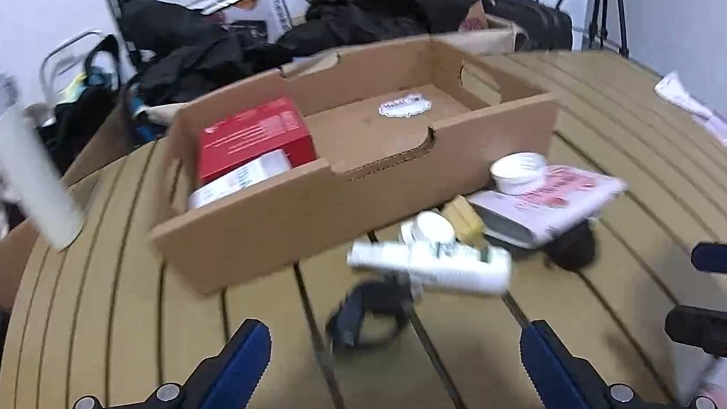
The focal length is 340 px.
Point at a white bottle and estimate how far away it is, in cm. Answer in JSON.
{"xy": [441, 265], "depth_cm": 19.2}
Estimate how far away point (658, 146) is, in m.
0.32
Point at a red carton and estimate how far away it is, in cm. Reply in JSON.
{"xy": [255, 140], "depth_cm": 27.5}
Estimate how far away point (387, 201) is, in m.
0.23
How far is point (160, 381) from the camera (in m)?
0.17
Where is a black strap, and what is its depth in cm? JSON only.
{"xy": [367, 314], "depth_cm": 19.9}
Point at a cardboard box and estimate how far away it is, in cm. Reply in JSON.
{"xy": [397, 167], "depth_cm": 21.1}
